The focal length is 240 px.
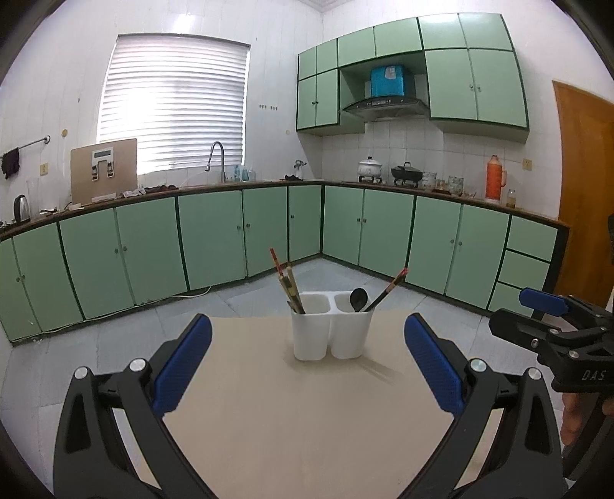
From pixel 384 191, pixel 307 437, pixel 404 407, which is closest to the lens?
pixel 307 437

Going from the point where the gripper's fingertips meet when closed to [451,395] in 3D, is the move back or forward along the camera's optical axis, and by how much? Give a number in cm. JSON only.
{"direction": "back", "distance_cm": 6.5}

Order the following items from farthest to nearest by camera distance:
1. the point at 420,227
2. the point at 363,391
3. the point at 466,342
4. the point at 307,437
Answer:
the point at 420,227 → the point at 466,342 → the point at 363,391 → the point at 307,437

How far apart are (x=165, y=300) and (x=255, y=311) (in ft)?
2.350

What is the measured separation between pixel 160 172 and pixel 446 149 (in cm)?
254.3

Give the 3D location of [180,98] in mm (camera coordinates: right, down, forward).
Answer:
(-1142, -1368, 1539)

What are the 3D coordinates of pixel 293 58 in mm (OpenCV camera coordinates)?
(-178, -2349, 2149)

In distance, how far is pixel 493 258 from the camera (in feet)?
4.032

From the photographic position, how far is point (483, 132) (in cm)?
132.8

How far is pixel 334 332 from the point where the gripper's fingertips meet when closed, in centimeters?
31.9

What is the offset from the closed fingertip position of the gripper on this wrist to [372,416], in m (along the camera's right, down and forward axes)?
(0.104, 0.232, 0.175)

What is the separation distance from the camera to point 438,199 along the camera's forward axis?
1.458 metres

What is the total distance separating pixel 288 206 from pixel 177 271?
1.065 meters

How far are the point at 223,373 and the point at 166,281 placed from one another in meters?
1.328

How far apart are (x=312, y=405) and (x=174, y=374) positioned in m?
0.335

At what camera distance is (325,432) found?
281mm

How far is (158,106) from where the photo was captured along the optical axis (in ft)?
4.700

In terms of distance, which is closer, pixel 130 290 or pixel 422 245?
pixel 130 290

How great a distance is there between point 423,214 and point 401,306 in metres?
0.687

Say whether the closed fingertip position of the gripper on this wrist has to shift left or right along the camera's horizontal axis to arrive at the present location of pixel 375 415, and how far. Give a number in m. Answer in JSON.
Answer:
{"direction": "right", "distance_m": 0.109}

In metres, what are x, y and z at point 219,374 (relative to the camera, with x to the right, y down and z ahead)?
(-0.171, 0.234, 0.388)

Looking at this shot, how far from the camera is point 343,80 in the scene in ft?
6.333

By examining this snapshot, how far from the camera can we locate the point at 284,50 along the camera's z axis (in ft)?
6.665

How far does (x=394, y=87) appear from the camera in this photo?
166.5 cm

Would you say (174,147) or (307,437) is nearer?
(307,437)

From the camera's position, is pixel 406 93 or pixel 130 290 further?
pixel 406 93

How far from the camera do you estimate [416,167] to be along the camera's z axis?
2026 mm
